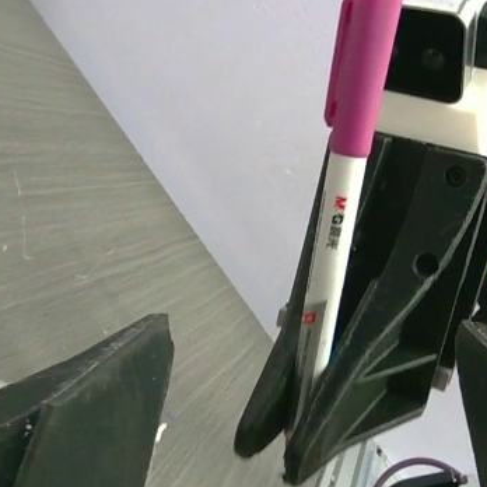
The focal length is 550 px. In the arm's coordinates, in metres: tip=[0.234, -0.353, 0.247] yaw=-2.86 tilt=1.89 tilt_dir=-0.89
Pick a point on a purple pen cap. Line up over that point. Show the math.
Purple pen cap: at (371, 10)
Where the gripper would land: left of the picture
Gap right in the picture ≈ -0.052 m (measured in the arm's xy plane; from this camera angle, the point appears right of the landing spot)
Gap up in the picture ≈ 0.011 m
Picture right, in the arm's axes = (cos(yaw), sin(yaw)) = (cos(-2.86), sin(-2.86)) = (-0.961, -0.278)
Picture up, in the arm's axes = (-sin(yaw), cos(yaw)) = (0.278, -0.961)
Move = gap right × picture right + gap up × picture up = -0.052 × (-0.961, -0.278) + 0.011 × (0.278, -0.961) = (0.053, 0.004) m
Target = tip + move = (0.234, -0.353) + (0.053, 0.004) = (0.287, -0.349) m
Distance to move = √(0.053² + 0.004²) = 0.053 m
Lined up already (within 0.02 m)? 0.053 ≥ 0.02, so no
